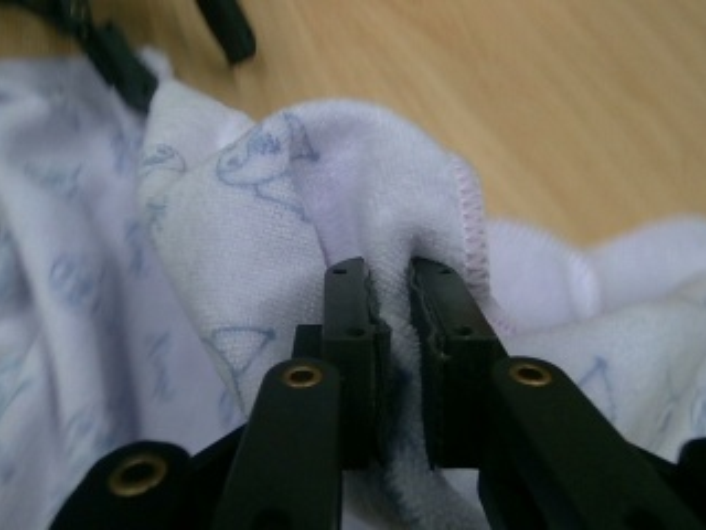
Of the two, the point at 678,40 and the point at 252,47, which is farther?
the point at 678,40

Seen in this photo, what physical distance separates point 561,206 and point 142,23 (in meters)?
0.26

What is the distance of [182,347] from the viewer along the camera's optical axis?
174 millimetres

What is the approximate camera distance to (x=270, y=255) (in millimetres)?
113

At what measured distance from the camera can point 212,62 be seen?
26.8 centimetres

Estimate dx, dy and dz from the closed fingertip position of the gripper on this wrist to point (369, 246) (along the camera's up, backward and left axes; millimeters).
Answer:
(11, -9, 3)

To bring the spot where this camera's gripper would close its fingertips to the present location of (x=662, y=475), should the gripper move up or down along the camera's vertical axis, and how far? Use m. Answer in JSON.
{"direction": "down", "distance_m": 0.019}

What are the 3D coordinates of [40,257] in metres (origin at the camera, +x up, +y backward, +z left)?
(0.003, -0.167, 0.110)

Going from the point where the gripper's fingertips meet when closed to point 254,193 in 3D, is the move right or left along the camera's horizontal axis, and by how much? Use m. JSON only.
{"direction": "left", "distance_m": 0.033}

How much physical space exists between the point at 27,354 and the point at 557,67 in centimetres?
32.5

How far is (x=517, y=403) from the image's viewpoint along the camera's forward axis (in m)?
0.06

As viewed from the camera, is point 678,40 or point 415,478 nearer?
point 415,478

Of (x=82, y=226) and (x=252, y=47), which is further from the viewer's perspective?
(x=252, y=47)

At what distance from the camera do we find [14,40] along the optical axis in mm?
254

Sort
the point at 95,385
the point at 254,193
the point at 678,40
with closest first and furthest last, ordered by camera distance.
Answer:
the point at 254,193 < the point at 95,385 < the point at 678,40

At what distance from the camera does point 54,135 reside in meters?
0.20

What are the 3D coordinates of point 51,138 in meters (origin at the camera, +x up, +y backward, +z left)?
(0.053, -0.196, 0.125)

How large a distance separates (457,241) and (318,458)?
78 millimetres

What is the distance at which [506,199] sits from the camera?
25.0cm

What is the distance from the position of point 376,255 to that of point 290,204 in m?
0.03

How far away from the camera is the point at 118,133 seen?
20.9 centimetres

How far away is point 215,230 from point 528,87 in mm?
249

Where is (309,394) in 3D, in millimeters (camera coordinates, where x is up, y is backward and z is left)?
(-18, -65, 6)

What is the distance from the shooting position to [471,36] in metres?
0.31

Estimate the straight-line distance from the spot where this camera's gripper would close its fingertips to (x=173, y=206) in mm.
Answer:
64

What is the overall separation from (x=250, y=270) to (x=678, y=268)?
0.22 meters

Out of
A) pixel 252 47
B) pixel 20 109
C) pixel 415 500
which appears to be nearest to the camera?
pixel 415 500
